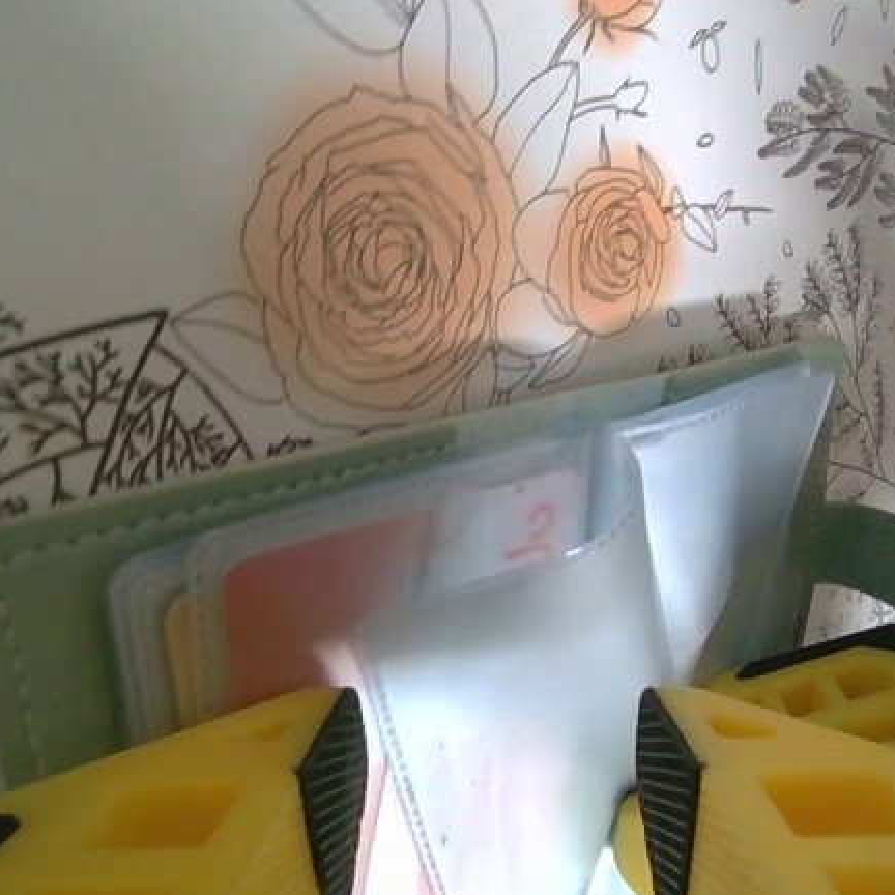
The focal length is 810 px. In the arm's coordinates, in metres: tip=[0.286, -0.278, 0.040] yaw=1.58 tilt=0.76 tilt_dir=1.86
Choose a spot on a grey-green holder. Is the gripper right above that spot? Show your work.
Grey-green holder: pixel (44, 583)
Where the gripper would land: (392, 653)
Error right in the picture ≈ -0.039 m
Error up in the picture ≈ 0.022 m
Picture right, in the arm's axes = (cos(yaw), sin(yaw)) = (cos(1.58), sin(1.58)) = (-0.009, 1.000)
Picture up, in the arm's axes = (-sin(yaw), cos(yaw)) = (-1.000, -0.009)
Move = error right × picture right + error up × picture up = -0.039 × (-0.009, 1.000) + 0.022 × (-1.000, -0.009) = (-0.022, -0.039) m
Goal = tip + move = (0.286, -0.278) + (-0.022, -0.039) = (0.264, -0.317) m
Distance to move = √((-0.022)² + (-0.039)²) = 0.045 m
Lined up (within 0.02 m)? 0.045 ≥ 0.02, so no
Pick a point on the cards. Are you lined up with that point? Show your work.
Cards: pixel (301, 583)
Where the gripper would land: (392, 653)
Error right in the picture ≈ -0.012 m
Error up in the picture ≈ 0.015 m
Picture right, in the arm's axes = (cos(yaw), sin(yaw)) = (cos(1.58), sin(1.58)) = (-0.009, 1.000)
Picture up, in the arm's axes = (-sin(yaw), cos(yaw)) = (-1.000, -0.009)
Move = error right × picture right + error up × picture up = -0.012 × (-0.009, 1.000) + 0.015 × (-1.000, -0.009) = (-0.015, -0.012) m
Goal = tip + move = (0.286, -0.278) + (-0.015, -0.012) = (0.271, -0.290) m
Distance to move = √((-0.015)² + (-0.012)²) = 0.019 m
Lined up (within 0.02 m)? 0.019 < 0.02, so yes
